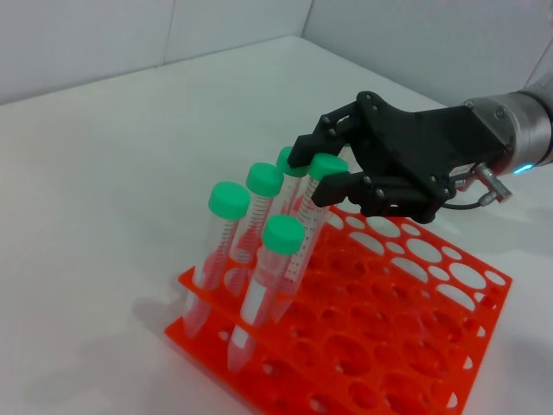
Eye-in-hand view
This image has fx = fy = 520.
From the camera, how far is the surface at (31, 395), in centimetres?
28 cm.
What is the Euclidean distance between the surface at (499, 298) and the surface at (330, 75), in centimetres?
53 cm.
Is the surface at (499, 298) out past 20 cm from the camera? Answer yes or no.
Yes.
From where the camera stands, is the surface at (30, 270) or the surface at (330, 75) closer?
The surface at (30, 270).
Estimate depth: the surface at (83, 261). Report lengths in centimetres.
36 cm.
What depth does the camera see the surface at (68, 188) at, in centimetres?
42 cm.
